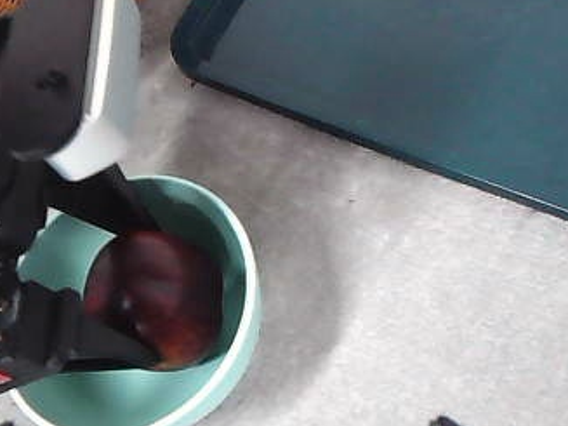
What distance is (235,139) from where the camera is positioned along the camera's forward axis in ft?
1.337

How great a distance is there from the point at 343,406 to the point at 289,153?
129 millimetres

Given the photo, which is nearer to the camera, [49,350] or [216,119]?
[49,350]

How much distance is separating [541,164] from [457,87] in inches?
2.19

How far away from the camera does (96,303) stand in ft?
1.014

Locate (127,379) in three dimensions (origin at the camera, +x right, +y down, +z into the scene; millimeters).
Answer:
(-71, 76, 347)

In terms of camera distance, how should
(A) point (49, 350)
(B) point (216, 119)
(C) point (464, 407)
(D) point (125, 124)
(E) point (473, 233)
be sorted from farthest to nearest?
1. (B) point (216, 119)
2. (E) point (473, 233)
3. (C) point (464, 407)
4. (A) point (49, 350)
5. (D) point (125, 124)

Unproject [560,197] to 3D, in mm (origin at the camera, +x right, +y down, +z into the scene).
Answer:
(116, -6, 344)

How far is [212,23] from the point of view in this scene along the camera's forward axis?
440 mm

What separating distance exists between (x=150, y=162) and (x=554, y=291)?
210mm

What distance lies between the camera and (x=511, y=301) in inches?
13.23

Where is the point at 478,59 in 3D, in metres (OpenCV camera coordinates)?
(0.092, -0.072, 0.385)

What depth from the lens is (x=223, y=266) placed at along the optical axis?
0.343 m

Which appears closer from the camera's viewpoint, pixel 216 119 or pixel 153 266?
pixel 153 266

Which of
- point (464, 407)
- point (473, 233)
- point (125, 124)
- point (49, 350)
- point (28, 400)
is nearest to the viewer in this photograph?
point (125, 124)

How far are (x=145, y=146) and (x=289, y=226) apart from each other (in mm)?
99

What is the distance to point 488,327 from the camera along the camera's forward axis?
33.4 cm

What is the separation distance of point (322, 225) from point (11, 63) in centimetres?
19.5

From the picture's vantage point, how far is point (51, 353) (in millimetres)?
261

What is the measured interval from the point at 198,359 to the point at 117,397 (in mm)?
43

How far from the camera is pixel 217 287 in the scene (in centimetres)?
33.3

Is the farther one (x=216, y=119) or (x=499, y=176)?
(x=216, y=119)

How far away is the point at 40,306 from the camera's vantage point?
0.265 meters
